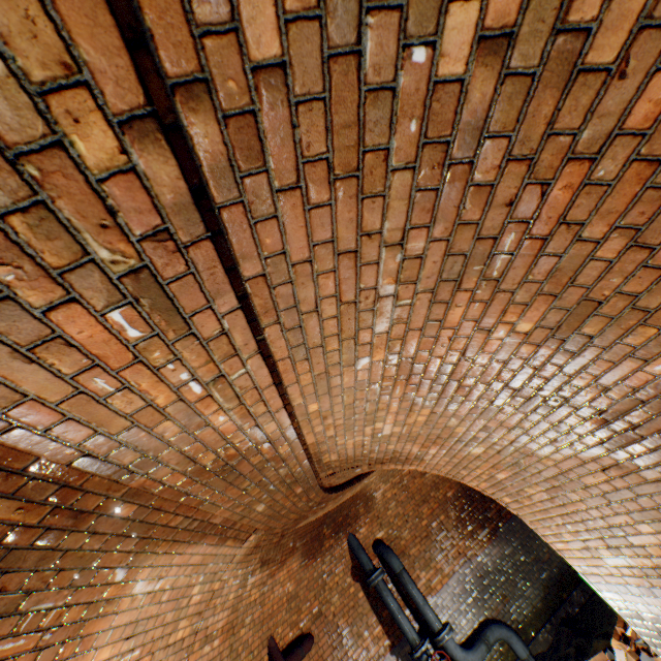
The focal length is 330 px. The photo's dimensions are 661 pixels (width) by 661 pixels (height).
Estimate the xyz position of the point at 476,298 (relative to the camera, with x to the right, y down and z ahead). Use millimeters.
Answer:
(712, -153, 1609)

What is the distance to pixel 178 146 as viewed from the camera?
0.83 meters

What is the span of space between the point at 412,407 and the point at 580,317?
57.9 inches

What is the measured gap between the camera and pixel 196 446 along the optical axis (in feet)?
5.46

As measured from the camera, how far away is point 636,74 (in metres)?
0.85

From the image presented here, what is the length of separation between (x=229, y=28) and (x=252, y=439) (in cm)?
186

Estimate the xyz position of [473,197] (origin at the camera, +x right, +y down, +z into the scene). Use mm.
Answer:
(503, -467, 1163)

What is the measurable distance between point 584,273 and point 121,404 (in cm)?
188

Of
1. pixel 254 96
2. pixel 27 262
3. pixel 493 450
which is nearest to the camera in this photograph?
pixel 27 262

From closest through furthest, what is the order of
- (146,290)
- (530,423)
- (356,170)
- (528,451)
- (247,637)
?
(146,290) → (356,170) → (530,423) → (528,451) → (247,637)

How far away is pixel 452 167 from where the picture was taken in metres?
1.07

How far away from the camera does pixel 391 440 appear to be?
3.55m

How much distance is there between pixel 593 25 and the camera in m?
0.78

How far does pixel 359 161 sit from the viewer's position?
1012mm

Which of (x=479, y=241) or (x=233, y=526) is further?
(x=233, y=526)

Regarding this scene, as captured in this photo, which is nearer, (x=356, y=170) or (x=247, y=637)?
(x=356, y=170)

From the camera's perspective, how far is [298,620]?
19.4ft

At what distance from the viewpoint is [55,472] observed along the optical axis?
1322 mm

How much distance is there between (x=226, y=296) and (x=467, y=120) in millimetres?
905

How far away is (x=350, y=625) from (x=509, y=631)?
316cm

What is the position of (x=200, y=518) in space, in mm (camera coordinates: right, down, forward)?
(-1037, 1508, 2645)

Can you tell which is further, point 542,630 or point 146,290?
point 542,630

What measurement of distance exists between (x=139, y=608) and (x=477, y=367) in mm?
2959
